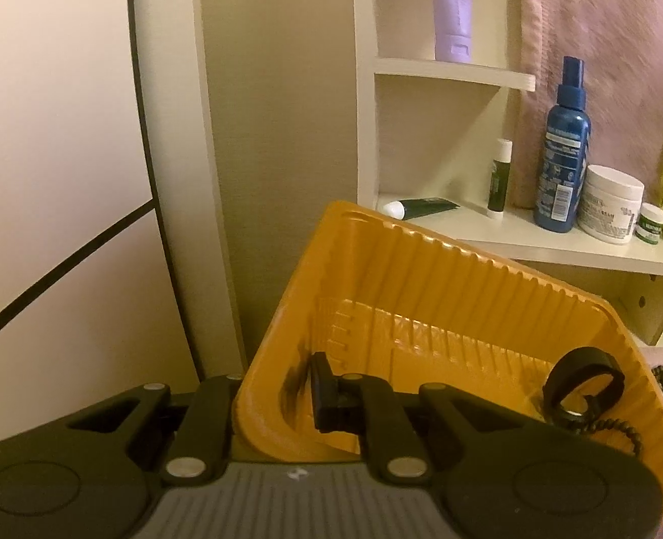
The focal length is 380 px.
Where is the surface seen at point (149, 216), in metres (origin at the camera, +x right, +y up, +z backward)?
(-0.178, 0.053, -0.336)

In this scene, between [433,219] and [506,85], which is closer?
[506,85]

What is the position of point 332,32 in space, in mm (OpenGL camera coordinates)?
(5, 236, -322)

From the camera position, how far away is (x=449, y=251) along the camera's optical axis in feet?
0.735

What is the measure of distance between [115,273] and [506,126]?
0.391 metres

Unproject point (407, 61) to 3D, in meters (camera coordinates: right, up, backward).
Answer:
(0.054, 0.142, -0.227)

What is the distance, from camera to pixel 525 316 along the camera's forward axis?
0.755 feet

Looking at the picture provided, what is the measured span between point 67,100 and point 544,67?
0.406 m

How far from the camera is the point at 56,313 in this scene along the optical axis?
23.5cm

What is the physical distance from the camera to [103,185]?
27.5cm

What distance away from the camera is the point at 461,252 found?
22.3cm

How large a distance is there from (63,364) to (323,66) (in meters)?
0.368

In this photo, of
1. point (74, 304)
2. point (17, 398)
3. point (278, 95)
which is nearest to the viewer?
point (17, 398)

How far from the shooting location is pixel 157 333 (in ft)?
1.198

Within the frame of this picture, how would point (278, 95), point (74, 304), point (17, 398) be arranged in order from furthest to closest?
point (278, 95) > point (74, 304) > point (17, 398)

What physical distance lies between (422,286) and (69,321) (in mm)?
272

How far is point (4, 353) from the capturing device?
7.27 inches

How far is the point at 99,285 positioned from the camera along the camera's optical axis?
0.283 meters

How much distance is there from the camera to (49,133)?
0.209m

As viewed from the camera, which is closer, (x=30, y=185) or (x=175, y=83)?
(x=30, y=185)

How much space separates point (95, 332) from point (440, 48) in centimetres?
37.4

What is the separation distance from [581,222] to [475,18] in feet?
0.693

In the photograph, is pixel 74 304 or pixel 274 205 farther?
pixel 274 205
